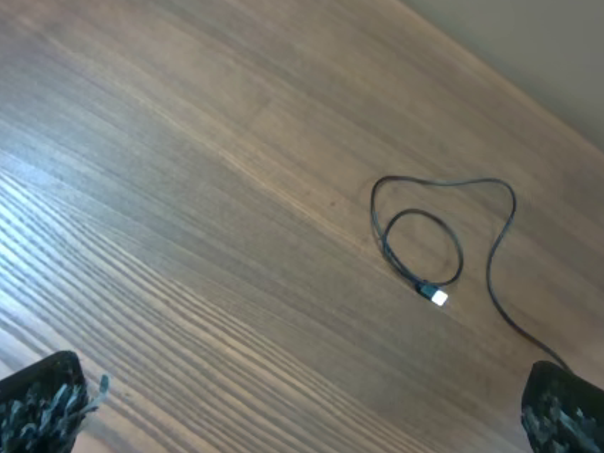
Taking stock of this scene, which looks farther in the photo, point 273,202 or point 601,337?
point 601,337

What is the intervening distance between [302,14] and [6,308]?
44.5 centimetres

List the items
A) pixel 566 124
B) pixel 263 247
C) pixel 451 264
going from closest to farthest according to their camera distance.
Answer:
pixel 263 247, pixel 451 264, pixel 566 124

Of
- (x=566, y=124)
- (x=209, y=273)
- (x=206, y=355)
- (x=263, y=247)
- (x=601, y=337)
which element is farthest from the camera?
(x=566, y=124)

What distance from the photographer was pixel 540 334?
50.5 centimetres

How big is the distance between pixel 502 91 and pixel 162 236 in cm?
51.5

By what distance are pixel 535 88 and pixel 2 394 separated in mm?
742

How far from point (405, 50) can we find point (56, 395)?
2.003 ft

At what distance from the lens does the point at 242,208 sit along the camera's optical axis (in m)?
0.435

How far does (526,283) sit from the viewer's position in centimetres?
52.5

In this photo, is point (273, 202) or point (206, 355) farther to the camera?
point (273, 202)

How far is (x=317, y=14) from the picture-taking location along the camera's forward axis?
1.867ft

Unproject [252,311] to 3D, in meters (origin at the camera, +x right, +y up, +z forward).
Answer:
(-0.043, -0.074, 0.402)

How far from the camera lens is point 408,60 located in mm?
598

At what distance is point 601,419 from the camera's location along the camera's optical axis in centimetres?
7.2

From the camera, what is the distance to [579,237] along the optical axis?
586 millimetres

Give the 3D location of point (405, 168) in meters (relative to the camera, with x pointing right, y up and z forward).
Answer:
(0.119, 0.067, 0.526)

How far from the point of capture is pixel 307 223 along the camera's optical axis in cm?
45.4

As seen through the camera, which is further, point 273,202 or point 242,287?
point 273,202

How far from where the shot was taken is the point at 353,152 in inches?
19.97

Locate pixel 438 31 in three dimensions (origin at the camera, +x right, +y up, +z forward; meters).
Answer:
(0.194, 0.277, 0.644)

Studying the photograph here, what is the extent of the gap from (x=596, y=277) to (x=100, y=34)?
24.98 inches

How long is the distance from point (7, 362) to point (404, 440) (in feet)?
1.055
